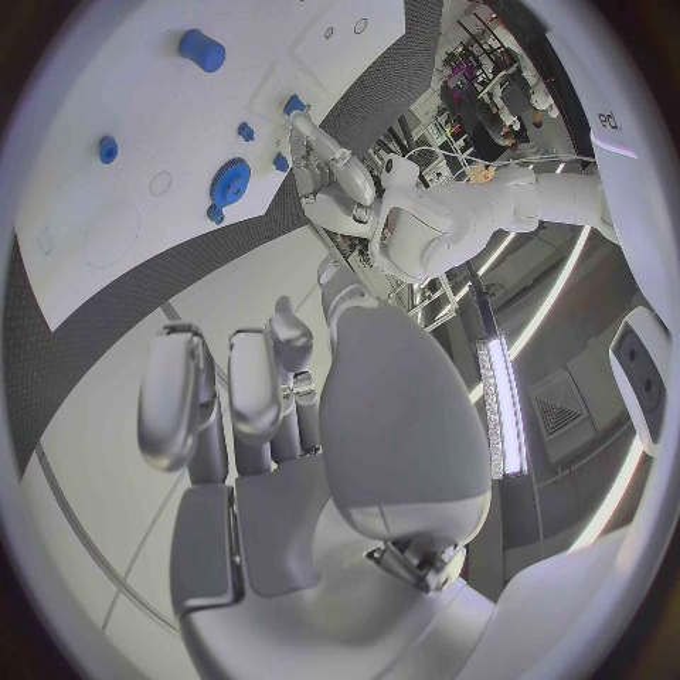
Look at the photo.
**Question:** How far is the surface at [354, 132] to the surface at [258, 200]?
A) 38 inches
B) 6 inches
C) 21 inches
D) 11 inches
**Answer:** D)

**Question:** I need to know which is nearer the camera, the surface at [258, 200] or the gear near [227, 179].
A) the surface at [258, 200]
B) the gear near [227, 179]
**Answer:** B)

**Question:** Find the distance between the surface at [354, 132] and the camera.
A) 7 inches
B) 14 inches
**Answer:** B)

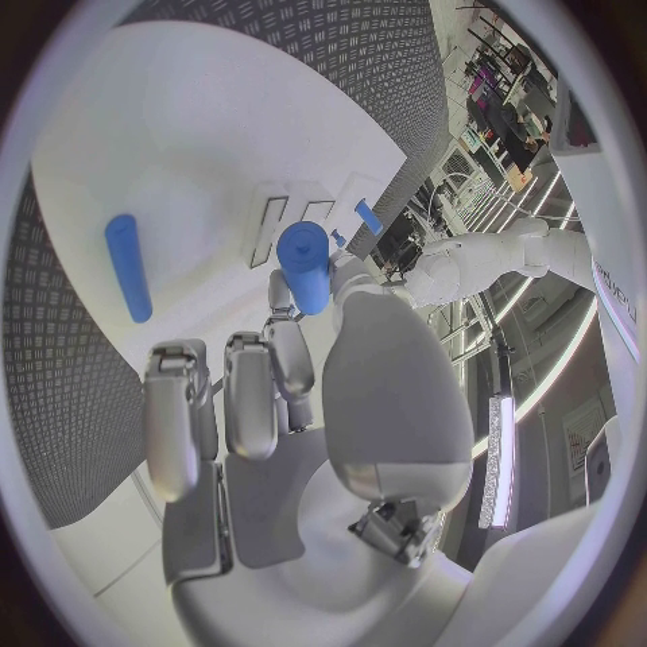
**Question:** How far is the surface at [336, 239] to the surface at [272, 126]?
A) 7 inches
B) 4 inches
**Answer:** A)

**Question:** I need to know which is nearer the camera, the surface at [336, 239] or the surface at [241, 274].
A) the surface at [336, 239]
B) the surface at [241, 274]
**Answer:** B)

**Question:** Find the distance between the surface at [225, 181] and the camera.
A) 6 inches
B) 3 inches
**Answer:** B)

